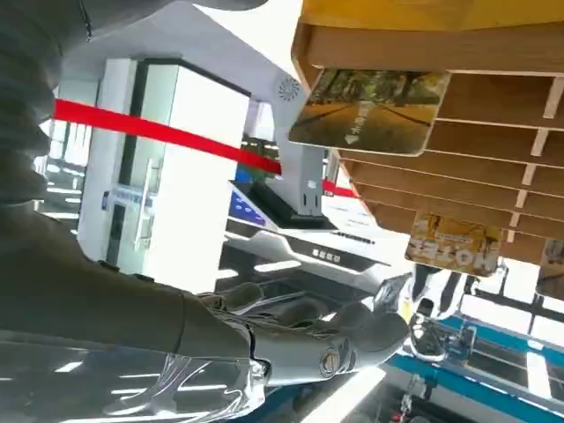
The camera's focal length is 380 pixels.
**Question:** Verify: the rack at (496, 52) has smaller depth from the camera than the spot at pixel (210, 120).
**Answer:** yes

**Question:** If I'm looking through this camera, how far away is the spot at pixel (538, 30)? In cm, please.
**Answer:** 12.2 centimetres

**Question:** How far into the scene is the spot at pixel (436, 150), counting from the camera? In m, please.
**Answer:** 0.185 metres

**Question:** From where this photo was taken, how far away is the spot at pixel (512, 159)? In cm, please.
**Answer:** 16.7 centimetres

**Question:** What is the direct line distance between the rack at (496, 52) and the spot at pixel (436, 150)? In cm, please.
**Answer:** 6.2 centimetres

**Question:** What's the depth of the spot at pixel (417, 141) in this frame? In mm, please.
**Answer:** 128 millimetres

